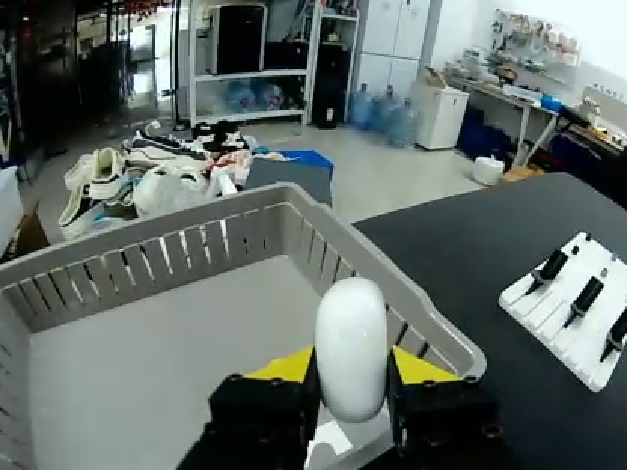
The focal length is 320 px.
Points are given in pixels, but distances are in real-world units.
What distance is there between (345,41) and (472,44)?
166.6 cm

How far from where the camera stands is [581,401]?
183mm

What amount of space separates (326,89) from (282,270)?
3.109 m

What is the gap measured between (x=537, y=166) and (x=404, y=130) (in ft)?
4.206

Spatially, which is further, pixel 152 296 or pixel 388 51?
pixel 388 51

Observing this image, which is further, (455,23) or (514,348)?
(455,23)

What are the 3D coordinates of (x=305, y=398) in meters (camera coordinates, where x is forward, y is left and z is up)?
(0.090, 0.004, -0.051)

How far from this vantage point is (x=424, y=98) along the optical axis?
2594 mm

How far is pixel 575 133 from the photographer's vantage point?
1.965 meters

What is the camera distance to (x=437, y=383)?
87 mm

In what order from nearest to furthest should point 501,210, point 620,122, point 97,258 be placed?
point 97,258, point 501,210, point 620,122

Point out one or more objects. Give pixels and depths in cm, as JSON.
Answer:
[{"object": "basket", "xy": [232, 232], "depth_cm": 30.4}, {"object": "earbud case", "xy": [351, 345], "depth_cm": 10.5}, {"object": "board", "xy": [565, 327], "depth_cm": 24.7}]

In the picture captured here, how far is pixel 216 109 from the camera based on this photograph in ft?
9.314

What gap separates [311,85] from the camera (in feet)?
9.648

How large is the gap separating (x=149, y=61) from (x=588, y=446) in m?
4.334

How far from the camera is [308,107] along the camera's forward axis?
306.2 cm

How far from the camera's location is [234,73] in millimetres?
2568

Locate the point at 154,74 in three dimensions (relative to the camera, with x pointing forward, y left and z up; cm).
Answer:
(319.9, 202.2, 192.1)
